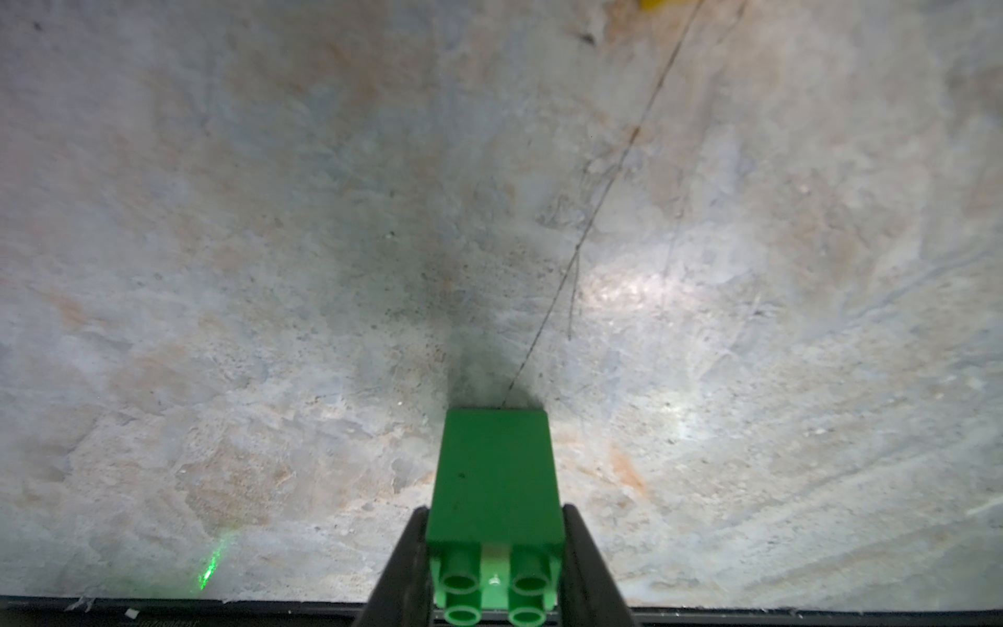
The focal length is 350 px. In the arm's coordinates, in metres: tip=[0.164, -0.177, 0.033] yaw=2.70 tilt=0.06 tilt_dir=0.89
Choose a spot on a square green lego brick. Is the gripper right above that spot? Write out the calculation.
Square green lego brick: at (496, 478)
Going straight down, the gripper lands at: (495, 519)
Error right in the image ~ 0.000 m
Error up in the image ~ 0.011 m
Image right, in the arm's axes = (cos(yaw), sin(yaw)) = (cos(2.70), sin(2.70)) = (-0.904, 0.427)
Image up, in the arm's axes = (-sin(yaw), cos(yaw)) = (-0.427, -0.904)
Move = error right * image right + error up * image up = 0.000 * (-0.904, 0.427) + 0.011 * (-0.427, -0.904) = (-0.005, -0.010) m
Goal = tip + move = (0.164, -0.177) + (-0.005, -0.010) = (0.159, -0.187) m
Distance to move = sqrt((-0.005)**2 + (-0.010)**2) = 0.011 m
Lined up (within 0.02 m)? 0.011 < 0.02, so yes
